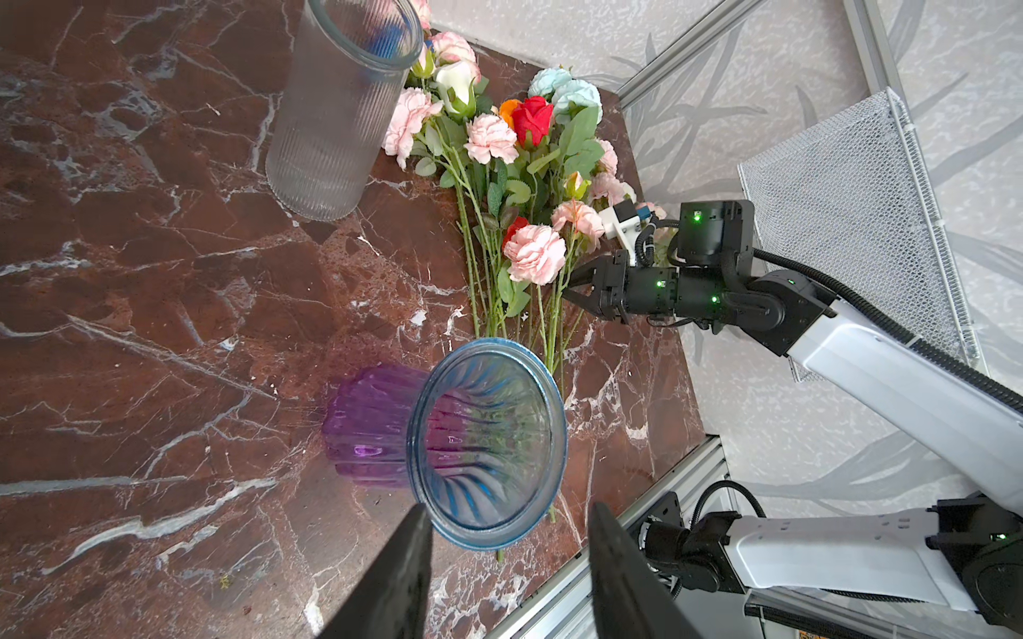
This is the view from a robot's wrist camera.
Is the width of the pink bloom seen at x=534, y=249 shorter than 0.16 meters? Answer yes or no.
yes

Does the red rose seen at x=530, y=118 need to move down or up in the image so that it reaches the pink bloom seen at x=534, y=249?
down

